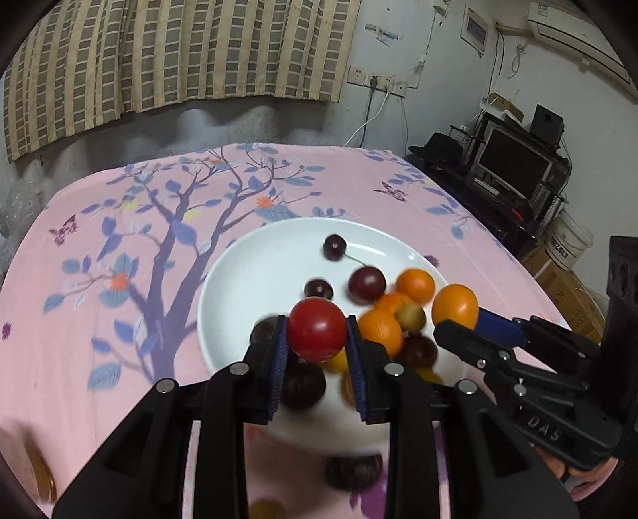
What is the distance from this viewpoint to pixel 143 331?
7.15 inches

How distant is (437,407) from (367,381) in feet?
0.085

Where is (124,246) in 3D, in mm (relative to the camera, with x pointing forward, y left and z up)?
(244, 244, 21)

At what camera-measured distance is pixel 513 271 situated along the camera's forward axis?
335 mm

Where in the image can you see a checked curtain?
(180,51)

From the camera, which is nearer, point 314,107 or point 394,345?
point 394,345

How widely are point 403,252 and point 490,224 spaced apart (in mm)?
850

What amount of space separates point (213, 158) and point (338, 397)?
466 millimetres

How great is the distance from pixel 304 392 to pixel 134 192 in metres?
0.404

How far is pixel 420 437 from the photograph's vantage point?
0.046 metres

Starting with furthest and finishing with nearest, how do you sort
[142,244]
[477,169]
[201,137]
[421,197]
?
1. [477,169]
2. [201,137]
3. [421,197]
4. [142,244]

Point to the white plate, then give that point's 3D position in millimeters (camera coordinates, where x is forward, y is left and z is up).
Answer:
[255,263], at (252, 63, 0)

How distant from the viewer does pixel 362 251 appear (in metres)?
0.301

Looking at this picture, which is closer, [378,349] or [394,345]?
[378,349]

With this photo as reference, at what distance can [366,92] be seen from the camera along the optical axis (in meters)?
0.901

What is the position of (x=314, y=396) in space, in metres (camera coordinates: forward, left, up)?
(0.155, 0.001, -0.094)

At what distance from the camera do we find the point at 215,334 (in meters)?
0.176

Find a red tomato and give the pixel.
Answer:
(316, 329)

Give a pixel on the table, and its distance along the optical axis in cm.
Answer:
[120, 248], 24.0 cm

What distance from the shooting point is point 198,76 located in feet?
1.940

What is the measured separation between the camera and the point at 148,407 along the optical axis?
5.2cm
